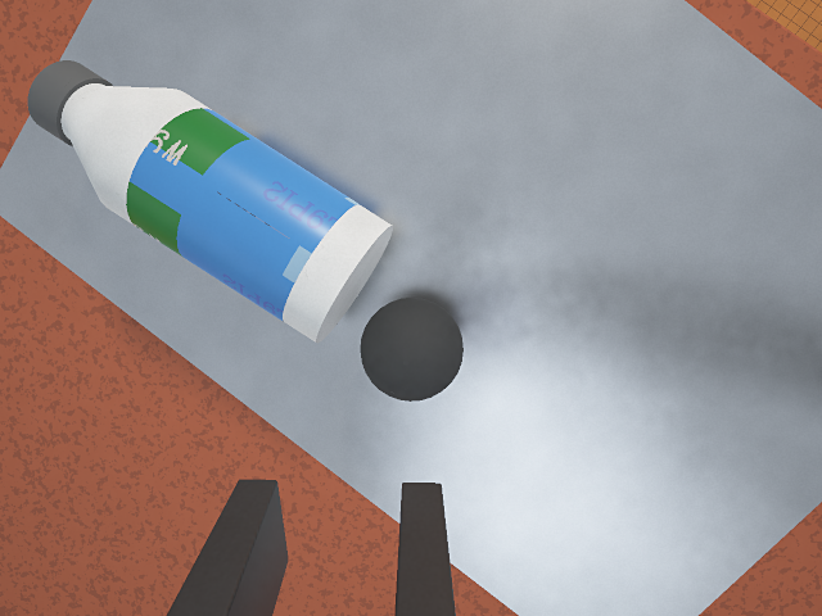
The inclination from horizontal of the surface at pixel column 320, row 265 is 10 degrees.
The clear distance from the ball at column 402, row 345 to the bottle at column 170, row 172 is 1.2 centimeters.
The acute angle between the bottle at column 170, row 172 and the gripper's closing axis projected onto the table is 32 degrees.
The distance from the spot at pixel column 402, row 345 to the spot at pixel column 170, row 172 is 10.1 centimeters.
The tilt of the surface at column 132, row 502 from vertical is 90 degrees.
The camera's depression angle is 79 degrees.
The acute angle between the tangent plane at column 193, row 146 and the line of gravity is 57 degrees.
